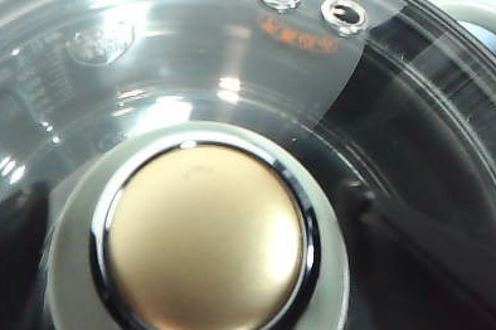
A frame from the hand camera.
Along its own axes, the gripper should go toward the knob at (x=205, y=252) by 0.2 cm to the right and 0.1 cm down.
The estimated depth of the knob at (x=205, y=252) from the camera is 11.6 cm.
